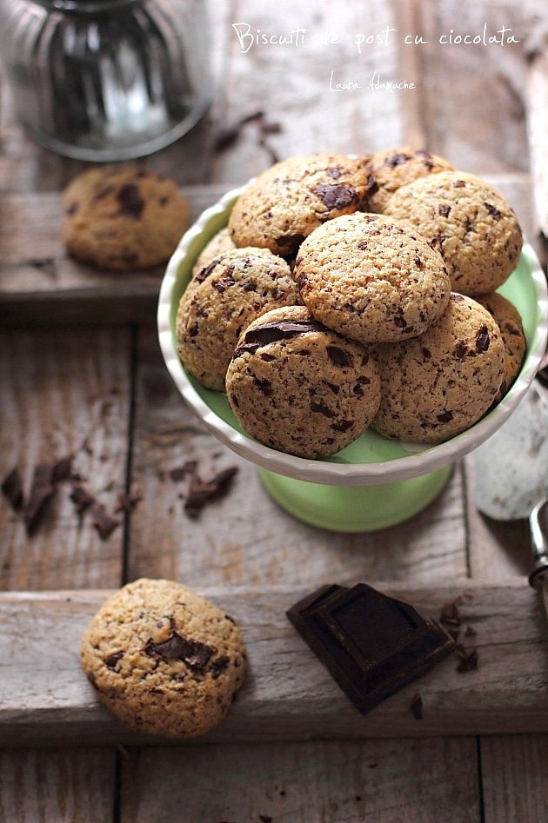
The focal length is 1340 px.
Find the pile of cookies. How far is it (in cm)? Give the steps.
Pixel: (357, 302)
Edge pixels: (179, 349), (518, 255)
Size in pixels = √((518 - 179)² + (349 - 255)²) = 352 px
True size ≈ 12.9 cm
Distance = focal length × true size / size in pixels = 1340 × 12.9 / 352 = 49.1 cm
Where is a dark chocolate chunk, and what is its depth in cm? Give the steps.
Pixel: (369, 640)
Edge pixels: (289, 609), (431, 665)
Size in pixels = √((431 - 289)² + (665 - 609)²) = 153 px
True size ≈ 6.0 cm
Distance = focal length × true size / size in pixels = 1340 × 6.0 / 153 = 52.5 cm
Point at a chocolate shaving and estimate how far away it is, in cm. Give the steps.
Pixel: (39, 495)
Edge pixels: (29, 534), (48, 463)
Size in pixels = √((48 - 29)² + (534 - 463)²) = 73 px
True size ≈ 3.3 cm
Distance = focal length × true size / size in pixels = 1340 × 3.3 / 73 = 60.6 cm
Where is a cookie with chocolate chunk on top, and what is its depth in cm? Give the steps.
Pixel: (163, 658)
Edge pixels: (99, 611), (230, 706)
Size in pixels = √((230 - 99)² + (706 - 611)²) = 162 px
True size ≈ 6.3 cm
Distance = focal length × true size / size in pixels = 1340 × 6.3 / 162 = 52.1 cm
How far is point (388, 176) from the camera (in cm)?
52.3
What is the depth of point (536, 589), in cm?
54.7
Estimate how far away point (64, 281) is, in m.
0.626
